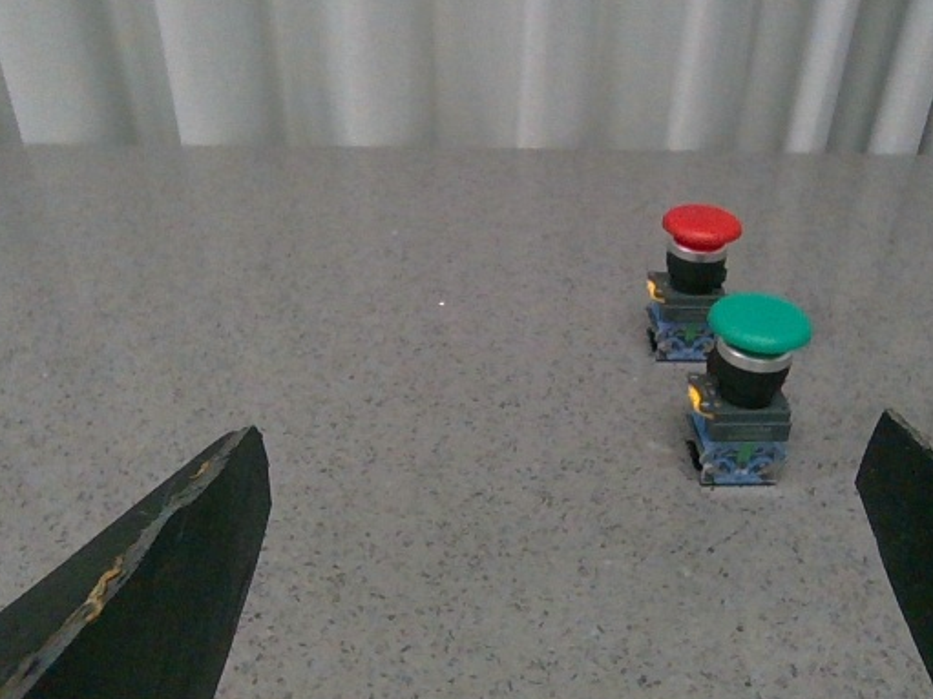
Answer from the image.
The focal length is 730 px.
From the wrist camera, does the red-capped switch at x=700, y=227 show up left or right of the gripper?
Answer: right
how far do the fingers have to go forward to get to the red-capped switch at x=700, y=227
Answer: 24.0 centimetres
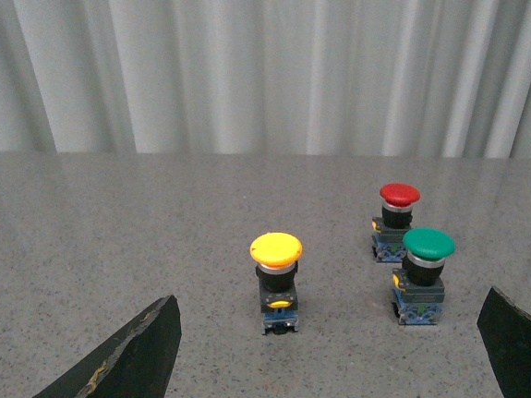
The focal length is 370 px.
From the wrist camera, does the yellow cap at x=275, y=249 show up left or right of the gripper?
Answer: left
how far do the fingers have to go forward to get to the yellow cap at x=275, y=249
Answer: 14.8 centimetres
